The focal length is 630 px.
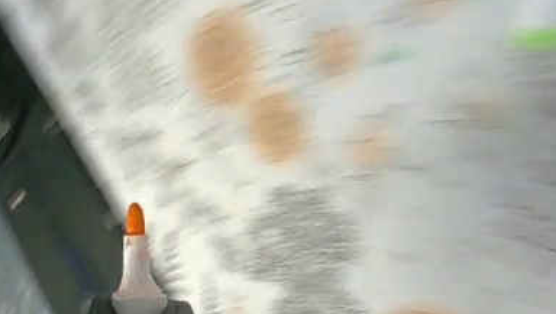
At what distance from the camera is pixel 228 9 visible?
27.0 centimetres

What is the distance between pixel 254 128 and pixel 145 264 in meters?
0.142

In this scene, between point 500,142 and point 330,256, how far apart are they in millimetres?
77

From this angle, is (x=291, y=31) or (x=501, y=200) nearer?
(x=501, y=200)

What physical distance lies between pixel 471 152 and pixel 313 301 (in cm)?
8.9

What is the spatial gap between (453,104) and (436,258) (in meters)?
0.051

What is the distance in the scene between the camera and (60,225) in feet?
1.259

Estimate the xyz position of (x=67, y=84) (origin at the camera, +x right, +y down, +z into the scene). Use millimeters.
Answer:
(-123, -43, 358)

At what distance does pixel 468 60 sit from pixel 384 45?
0.029 metres

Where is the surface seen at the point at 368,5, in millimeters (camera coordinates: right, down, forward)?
(29, -51, 230)

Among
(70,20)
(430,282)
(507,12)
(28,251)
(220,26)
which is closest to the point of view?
(507,12)

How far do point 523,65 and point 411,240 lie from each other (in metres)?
0.066

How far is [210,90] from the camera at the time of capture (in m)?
0.283

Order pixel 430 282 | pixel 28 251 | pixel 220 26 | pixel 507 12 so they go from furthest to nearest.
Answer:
1. pixel 28 251
2. pixel 220 26
3. pixel 430 282
4. pixel 507 12

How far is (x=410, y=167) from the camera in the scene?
22.7 cm

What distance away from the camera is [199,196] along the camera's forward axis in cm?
29.7

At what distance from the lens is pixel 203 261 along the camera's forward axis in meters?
0.301

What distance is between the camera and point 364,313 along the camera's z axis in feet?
0.806

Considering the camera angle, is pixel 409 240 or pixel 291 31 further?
pixel 291 31

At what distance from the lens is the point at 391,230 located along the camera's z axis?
234mm

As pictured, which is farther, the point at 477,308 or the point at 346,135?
the point at 346,135

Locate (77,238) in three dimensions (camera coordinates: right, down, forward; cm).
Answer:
(-12.4, 4.9, 37.2)

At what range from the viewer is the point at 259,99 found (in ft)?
0.872
